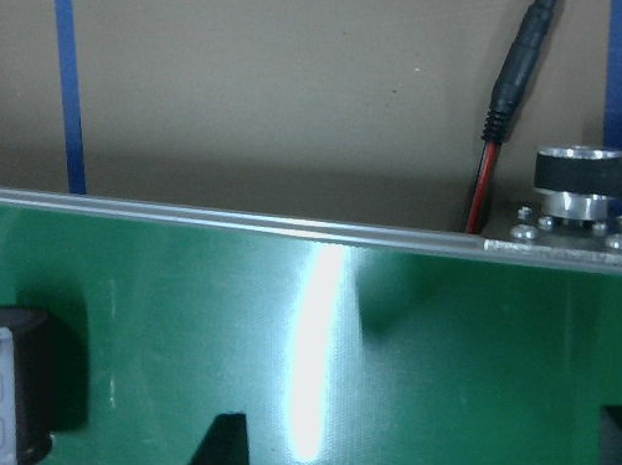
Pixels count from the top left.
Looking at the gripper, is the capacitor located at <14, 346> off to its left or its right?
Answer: The answer is left.
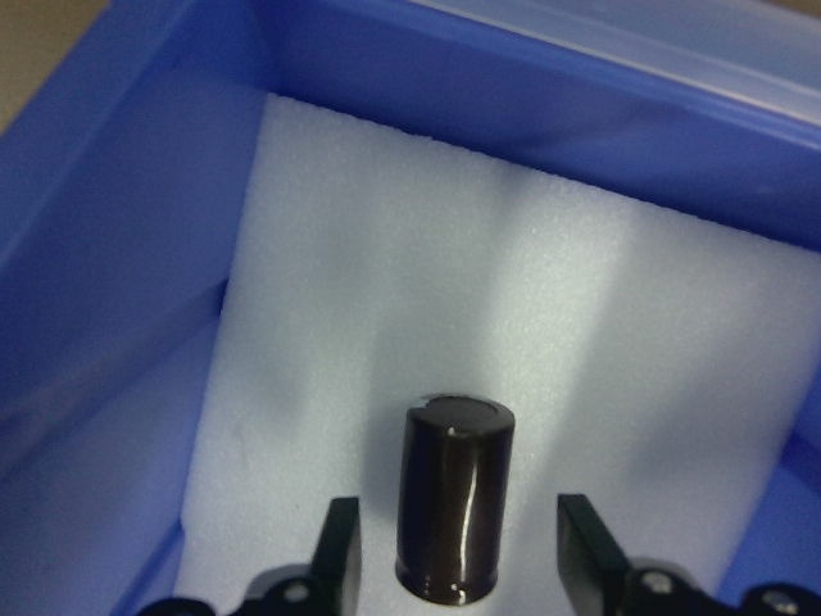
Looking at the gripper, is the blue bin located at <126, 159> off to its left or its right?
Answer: The answer is left.
